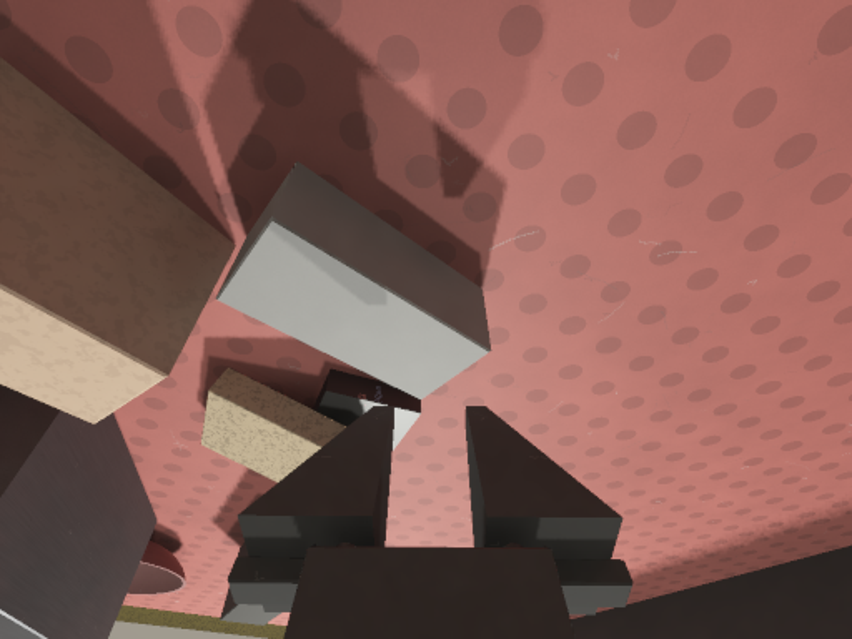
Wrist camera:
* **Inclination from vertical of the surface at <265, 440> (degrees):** 74
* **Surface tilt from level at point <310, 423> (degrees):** 90
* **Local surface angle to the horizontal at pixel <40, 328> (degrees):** 0
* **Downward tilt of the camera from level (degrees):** 45
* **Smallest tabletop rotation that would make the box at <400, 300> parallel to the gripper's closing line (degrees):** 40
